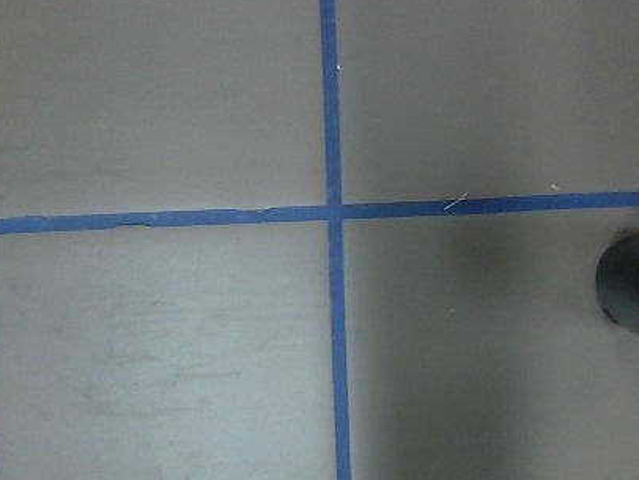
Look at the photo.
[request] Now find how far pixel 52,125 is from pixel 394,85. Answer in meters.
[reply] 0.221
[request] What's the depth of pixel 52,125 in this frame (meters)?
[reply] 0.486
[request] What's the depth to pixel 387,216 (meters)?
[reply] 0.478
